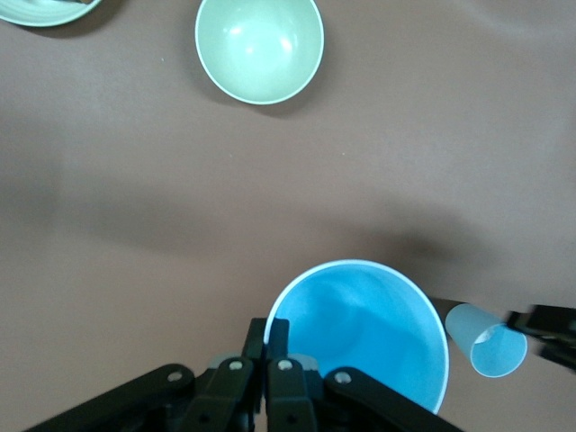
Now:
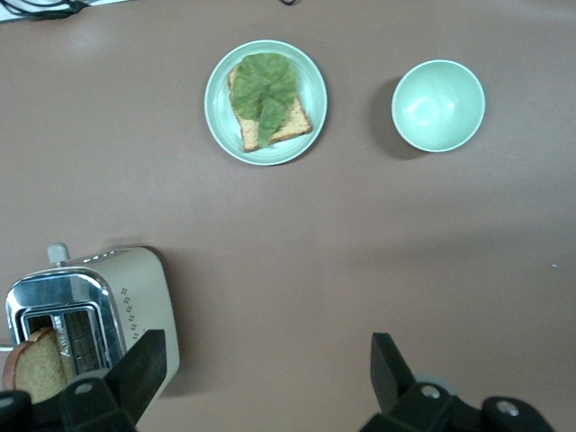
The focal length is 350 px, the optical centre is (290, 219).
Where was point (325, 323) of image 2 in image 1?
[44, 275]
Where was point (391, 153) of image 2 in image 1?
[198, 85]
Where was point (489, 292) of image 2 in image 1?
[262, 300]
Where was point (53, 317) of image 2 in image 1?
out of view
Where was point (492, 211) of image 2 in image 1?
[298, 207]
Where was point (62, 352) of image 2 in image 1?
out of view
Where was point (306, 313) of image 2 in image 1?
[21, 254]
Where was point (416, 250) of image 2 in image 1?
[191, 222]
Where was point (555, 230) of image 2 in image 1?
[358, 255]
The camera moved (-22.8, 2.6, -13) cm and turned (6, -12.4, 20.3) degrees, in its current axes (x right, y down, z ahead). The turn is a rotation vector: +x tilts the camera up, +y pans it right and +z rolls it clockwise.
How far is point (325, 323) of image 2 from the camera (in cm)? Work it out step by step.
In image 1: (44, 275)
Lens distortion: small
Corrected for the turn = (44, 275) rotated by (-6, 12.4, -20.3) degrees = (173, 368)
Shift in x = 173 - 325 = -152 px
Pixels from centre = 173 - 290 = -117 px
Depth = (focal length · move right - pixels from centre · move ahead) / shift = (350 · (-22.8) - (-117) · (-13)) / (-152) = (-7980 - 1521) / (-152) = -9501 / (-152) = 62.5 cm
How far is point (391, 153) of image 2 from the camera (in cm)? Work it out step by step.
In image 1: (198, 85)
Lens distortion: small
Corrected for the turn = (198, 85) rotated by (-6, 12.4, -20.3) degrees = (245, 154)
Shift in x = 245 - 391 = -146 px
Pixels from centre = 245 - 290 = -45 px
Depth = (focal length · move right - pixels from centre · move ahead) / shift = (350 · (-22.8) - (-45) · (-13)) / (-146) = (-7980 - 585) / (-146) = -8565 / (-146) = 58.7 cm
